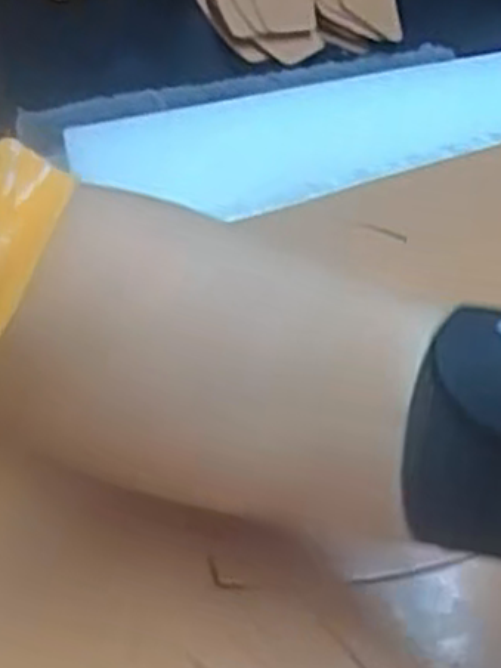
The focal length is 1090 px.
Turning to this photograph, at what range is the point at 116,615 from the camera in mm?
340

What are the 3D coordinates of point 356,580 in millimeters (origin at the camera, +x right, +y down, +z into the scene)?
(32, 74, 347)

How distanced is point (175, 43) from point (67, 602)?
0.34m

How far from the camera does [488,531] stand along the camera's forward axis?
0.27 metres

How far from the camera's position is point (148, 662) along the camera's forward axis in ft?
1.09

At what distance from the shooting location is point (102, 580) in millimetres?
345

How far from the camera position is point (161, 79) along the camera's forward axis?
1.824ft

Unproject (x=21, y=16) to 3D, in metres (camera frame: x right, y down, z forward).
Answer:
(-0.134, -0.185, 0.618)

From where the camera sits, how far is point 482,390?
253 mm

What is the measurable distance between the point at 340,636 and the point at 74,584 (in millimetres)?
82

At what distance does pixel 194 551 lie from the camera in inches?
13.74

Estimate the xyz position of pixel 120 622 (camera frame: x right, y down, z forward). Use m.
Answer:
(-0.040, 0.087, 0.339)

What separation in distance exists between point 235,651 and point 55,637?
0.06 metres

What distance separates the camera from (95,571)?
346 mm

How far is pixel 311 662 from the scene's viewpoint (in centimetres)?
33.0
